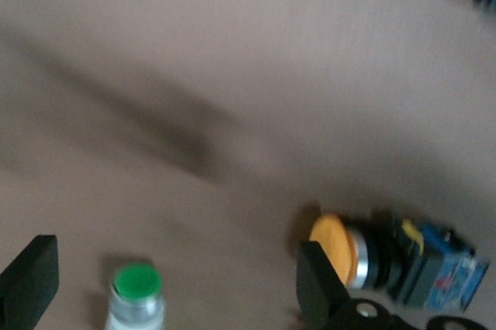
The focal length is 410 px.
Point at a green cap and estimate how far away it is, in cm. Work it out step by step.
Position in the image: (139, 279)
Opposite edges: (115, 289), (158, 274)
Apparent size = √((158 - 115)² + (289 - 274)²) = 46 px
Real size ≈ 2.4 cm
Distance = focal length × real size / apparent size = 410 × 2.4 / 46 = 21.4 cm
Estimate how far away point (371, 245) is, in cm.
20.5
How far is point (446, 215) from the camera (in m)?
0.222
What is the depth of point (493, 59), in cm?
19.1
